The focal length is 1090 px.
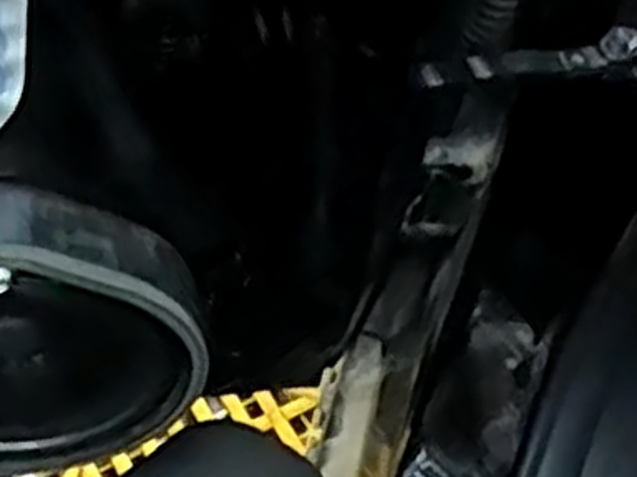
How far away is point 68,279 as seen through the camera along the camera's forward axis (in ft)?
1.329

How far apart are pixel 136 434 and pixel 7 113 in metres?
0.201

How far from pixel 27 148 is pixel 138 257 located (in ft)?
0.205

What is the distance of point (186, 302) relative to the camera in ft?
1.544

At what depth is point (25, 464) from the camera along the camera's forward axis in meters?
0.514

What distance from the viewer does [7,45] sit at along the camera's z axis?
1.147 feet

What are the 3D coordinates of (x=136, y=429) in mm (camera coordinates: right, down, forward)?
(-87, 92, 517)

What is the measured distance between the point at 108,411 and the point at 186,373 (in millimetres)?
52

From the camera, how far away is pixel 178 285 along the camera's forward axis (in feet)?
1.507

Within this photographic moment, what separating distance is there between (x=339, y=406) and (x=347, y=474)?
5.6 centimetres

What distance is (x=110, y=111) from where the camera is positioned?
404mm

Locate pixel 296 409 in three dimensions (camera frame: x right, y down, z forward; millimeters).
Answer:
(-22, 163, 1039)

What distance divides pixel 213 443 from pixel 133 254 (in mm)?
211

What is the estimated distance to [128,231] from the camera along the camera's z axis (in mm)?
435

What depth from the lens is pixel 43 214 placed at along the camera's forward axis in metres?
0.410

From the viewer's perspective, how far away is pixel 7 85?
0.364 m

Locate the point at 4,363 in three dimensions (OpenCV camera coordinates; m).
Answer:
(-0.142, 0.057, 0.483)
